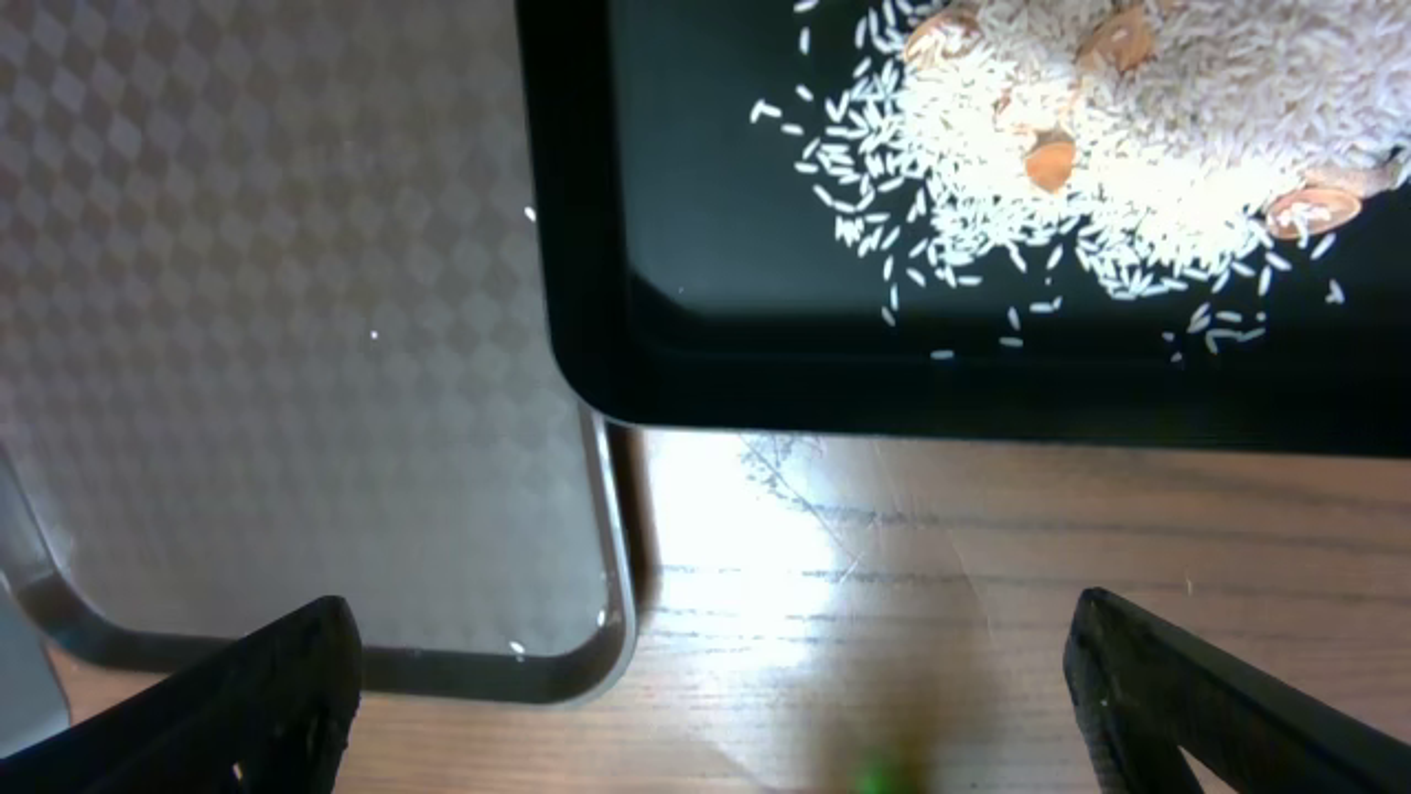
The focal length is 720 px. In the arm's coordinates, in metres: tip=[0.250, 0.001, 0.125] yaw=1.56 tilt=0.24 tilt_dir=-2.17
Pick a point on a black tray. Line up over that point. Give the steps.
Black tray: at (717, 331)
Where the gripper would land: (784, 396)
Offset right in the picture ≈ -0.023 m
Offset up in the picture ≈ 0.015 m
Picture right, in the arm's axes = (cos(yaw), sin(yaw)) = (cos(1.56), sin(1.56)) = (0.011, 1.000)
Picture up, in the arm's axes = (-sin(yaw), cos(yaw)) = (-1.000, 0.011)
Move = offset right · picture right + offset up · picture up = -0.023 · (0.011, 1.000) + 0.015 · (-1.000, 0.011) = (-0.015, -0.023) m
New position = tip + move = (0.250, 0.001) + (-0.015, -0.023) = (0.235, -0.022) m
Length of the move = √((-0.015)² + (-0.023)²) = 0.027 m
Already lined up (within 0.02 m)? 0.027 ≥ 0.02, so no
